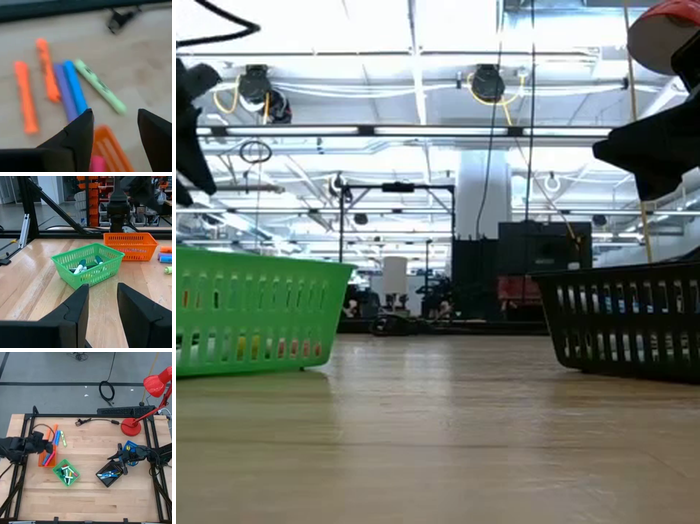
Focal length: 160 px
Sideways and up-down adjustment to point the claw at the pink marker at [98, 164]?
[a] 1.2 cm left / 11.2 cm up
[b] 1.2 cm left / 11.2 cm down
[b] 1.2 cm left / 11.2 cm down
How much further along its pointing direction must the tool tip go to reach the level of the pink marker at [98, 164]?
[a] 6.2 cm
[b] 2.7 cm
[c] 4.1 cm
[a] 6.2 cm
